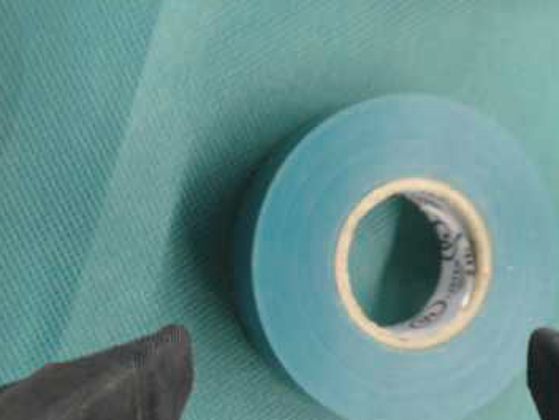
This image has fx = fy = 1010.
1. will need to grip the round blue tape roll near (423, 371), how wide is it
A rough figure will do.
About 7 cm.
